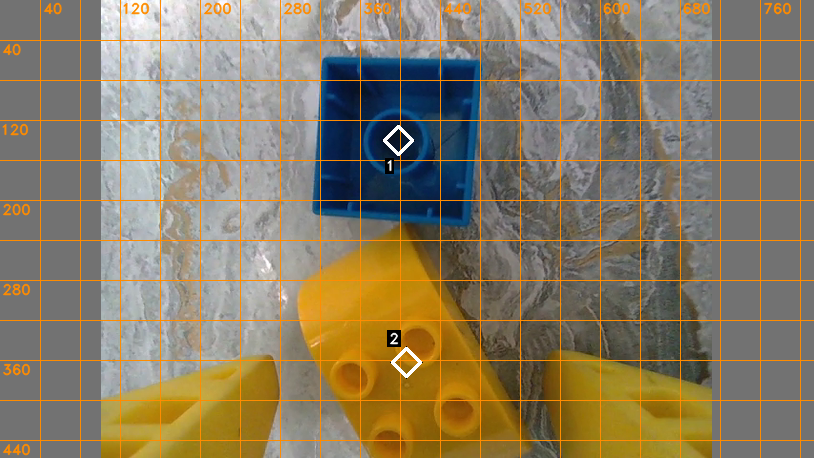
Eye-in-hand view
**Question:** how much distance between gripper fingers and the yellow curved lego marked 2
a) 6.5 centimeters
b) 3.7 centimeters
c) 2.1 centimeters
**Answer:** c) 2.1 centimeters

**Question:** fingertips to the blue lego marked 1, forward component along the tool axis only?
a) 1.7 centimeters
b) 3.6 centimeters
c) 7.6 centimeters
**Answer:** a) 1.7 centimeters

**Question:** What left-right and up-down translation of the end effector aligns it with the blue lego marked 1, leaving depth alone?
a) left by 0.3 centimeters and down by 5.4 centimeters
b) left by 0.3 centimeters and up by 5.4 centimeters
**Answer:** b) left by 0.3 centimeters and up by 5.4 centimeters

